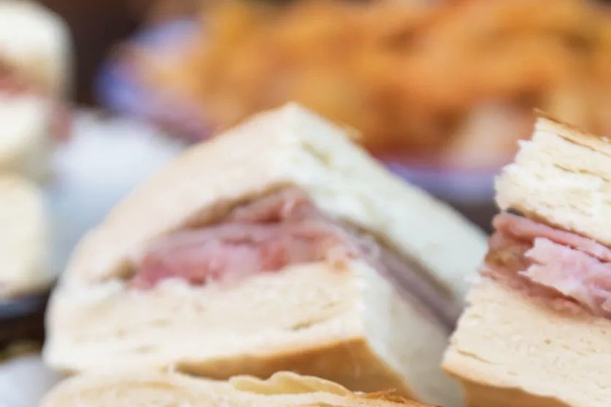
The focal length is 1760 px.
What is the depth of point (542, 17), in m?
0.570
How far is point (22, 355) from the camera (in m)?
0.343
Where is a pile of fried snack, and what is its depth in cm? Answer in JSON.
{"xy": [460, 68], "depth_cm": 54.4}
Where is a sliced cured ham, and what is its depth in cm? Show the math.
Pixel: (278, 248)
Edge pixels: (155, 241), (446, 293)
Apparent size = √((446 − 155)² + (293 − 241)²) = 296 px
Physical size ≈ 5.3 cm
Distance = focal length × physical size / apparent size = 1760 × 5.3 / 296 = 31.5 cm
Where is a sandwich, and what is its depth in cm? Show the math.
Pixel: (272, 265)
Edge pixels: (63, 279), (481, 257)
Apparent size = √((481 − 63)² + (279 − 257)²) = 419 px
Physical size ≈ 7.5 cm
Distance = focal length × physical size / apparent size = 1760 × 7.5 / 419 = 31.5 cm
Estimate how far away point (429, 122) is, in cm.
53.3
